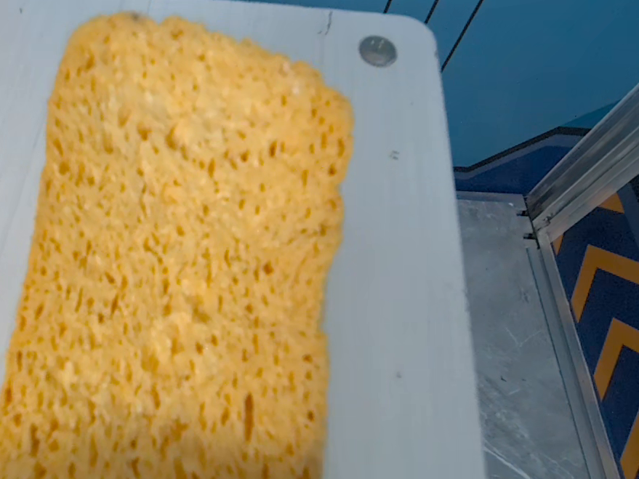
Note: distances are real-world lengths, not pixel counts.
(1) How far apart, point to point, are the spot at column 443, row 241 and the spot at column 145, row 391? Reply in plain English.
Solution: Approximately 101 millimetres.
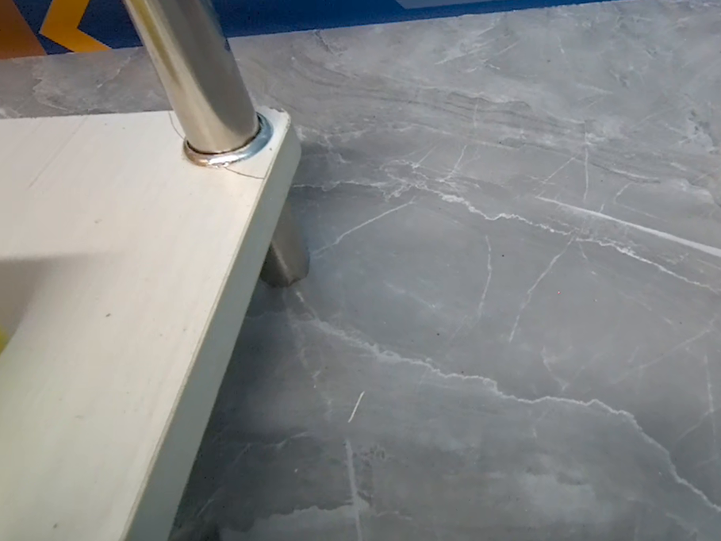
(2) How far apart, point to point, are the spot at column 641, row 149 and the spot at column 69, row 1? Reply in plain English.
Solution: Approximately 423 millimetres.
